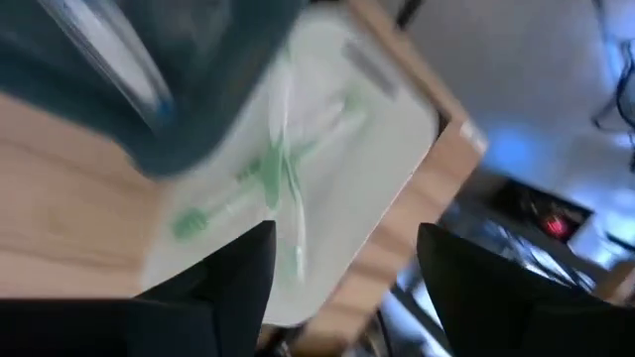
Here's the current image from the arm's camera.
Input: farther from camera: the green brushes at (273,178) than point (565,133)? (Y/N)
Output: N
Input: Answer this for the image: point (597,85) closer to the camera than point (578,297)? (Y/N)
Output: N
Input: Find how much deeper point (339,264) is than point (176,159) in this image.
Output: Around 88 millimeters
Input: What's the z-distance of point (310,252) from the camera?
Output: Around 247 millimeters
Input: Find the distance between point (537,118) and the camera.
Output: Around 1948 millimeters
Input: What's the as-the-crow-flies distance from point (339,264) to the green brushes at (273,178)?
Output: Around 87 millimeters
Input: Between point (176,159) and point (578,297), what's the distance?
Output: Around 166 millimeters
